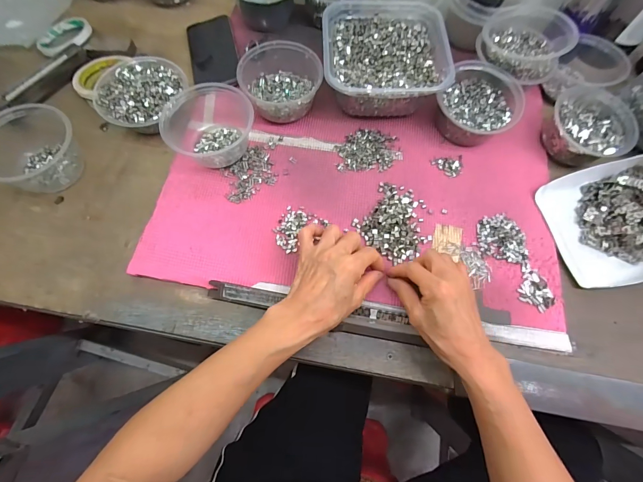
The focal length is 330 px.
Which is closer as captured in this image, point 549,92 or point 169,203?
point 169,203

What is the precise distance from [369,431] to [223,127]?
85.2 cm

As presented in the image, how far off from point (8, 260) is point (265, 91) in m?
0.395

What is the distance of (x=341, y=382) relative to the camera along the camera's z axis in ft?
1.876

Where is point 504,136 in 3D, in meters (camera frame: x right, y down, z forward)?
(0.268, -0.154, 0.483)

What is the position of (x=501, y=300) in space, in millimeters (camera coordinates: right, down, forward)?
(218, 72, 398)

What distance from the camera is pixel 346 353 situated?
1.241 feet

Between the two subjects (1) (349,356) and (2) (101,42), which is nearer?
(1) (349,356)

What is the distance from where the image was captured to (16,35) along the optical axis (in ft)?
1.665

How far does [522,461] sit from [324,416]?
1.067ft

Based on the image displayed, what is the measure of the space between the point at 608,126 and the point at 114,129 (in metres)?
0.712

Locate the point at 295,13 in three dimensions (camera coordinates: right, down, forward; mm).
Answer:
(-46, -395, 571)

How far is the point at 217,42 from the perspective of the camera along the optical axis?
2.221ft

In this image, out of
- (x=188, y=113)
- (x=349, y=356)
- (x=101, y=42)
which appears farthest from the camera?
(x=101, y=42)

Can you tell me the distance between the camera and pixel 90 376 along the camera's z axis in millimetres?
991

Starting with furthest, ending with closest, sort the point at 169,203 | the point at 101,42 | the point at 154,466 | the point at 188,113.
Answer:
the point at 101,42
the point at 188,113
the point at 169,203
the point at 154,466

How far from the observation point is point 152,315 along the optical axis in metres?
0.393

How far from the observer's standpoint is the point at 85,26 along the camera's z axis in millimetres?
529

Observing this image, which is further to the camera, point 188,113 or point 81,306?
point 188,113

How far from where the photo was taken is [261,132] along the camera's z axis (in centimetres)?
47.8

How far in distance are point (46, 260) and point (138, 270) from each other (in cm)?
11.9

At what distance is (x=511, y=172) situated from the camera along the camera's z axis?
0.466 meters

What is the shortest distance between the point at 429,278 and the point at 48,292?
1.445 feet
